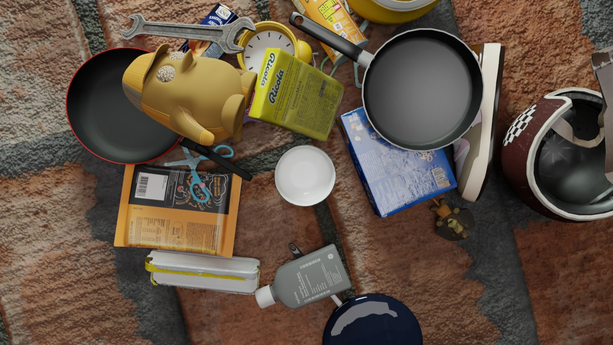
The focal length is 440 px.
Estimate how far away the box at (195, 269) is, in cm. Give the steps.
Opposite edges: (144, 267), (259, 277)
Actual size ≈ 21.5 cm
Size in the image = √((259 − 144)² + (277 − 267)²) = 115 px
Depth = focal length × actual size / size in the image = 440 × 21.5 / 115 = 82.3 cm
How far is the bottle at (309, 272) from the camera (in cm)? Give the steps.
Opposite edges: (258, 306), (345, 270)
Actual size ≈ 17.7 cm
Size in the image = √((345 − 258)² + (306 − 270)²) = 94 px
Depth = focal length × actual size / size in the image = 440 × 17.7 / 94 = 82.9 cm
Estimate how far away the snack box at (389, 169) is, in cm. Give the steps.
Opposite edges: (359, 107), (402, 210)
Actual size ≈ 21.0 cm
Size in the image = √((402 − 359)² + (210 − 107)²) = 112 px
Depth = focal length × actual size / size in the image = 440 × 21.0 / 112 = 82.5 cm
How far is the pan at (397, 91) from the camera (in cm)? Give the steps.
Opposite edges: (291, 25), (467, 46)
Actual size ≈ 30.3 cm
Size in the image = √((467 − 291)² + (46 − 25)²) = 177 px
Depth = focal length × actual size / size in the image = 440 × 30.3 / 177 = 75.3 cm
